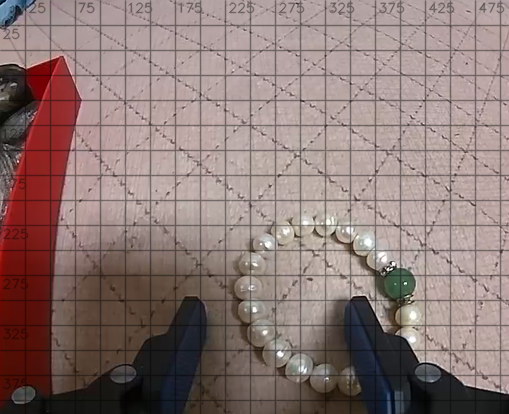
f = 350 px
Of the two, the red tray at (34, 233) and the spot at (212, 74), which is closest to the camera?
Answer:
The red tray at (34, 233)
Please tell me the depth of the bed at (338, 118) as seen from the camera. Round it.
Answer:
18 cm
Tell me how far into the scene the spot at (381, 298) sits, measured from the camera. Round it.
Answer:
12 cm
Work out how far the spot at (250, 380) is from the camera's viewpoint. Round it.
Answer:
11 cm
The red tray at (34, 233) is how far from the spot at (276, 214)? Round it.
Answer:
10 cm
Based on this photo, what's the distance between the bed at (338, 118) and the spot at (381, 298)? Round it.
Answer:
10 cm
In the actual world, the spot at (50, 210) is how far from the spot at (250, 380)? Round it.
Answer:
11 cm
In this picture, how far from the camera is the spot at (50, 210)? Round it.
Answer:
14 cm
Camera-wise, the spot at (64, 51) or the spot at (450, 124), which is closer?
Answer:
The spot at (450, 124)
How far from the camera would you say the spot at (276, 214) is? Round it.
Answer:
15 cm
